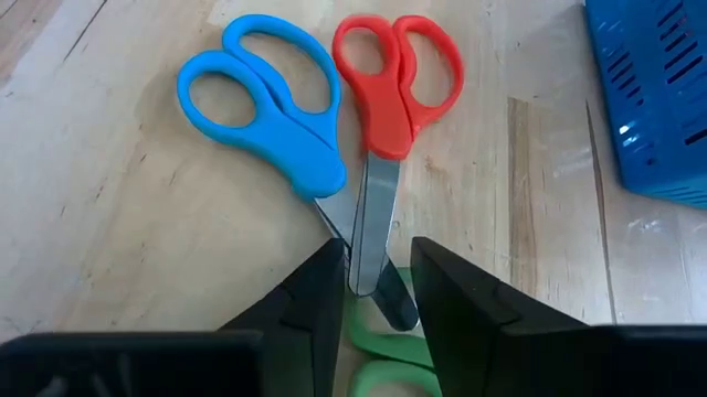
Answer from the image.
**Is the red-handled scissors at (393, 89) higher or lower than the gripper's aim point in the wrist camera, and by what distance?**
Up 1.8 in

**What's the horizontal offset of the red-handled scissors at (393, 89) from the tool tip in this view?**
Right 0.2 in

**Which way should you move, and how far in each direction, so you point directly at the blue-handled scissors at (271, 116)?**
Left 1.5 in and up 1.5 in

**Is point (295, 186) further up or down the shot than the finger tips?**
Up

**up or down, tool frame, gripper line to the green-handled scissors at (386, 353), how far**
Down 1.0 in

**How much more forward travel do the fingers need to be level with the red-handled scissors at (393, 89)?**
Around 1.9 in

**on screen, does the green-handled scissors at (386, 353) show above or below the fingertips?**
Below

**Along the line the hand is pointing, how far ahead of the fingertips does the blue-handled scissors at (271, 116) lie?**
Around 1.1 in

